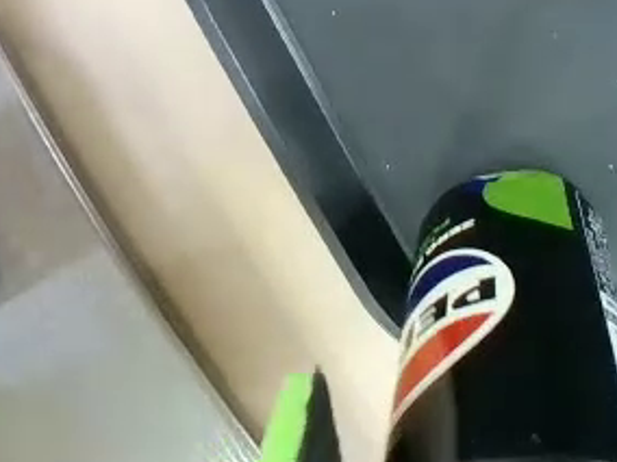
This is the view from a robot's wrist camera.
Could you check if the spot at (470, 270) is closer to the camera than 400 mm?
yes

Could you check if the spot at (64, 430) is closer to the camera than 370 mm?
yes

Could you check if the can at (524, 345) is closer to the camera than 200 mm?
yes

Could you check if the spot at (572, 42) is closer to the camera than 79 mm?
no

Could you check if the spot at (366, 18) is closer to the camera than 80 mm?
no

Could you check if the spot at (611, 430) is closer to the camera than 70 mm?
no

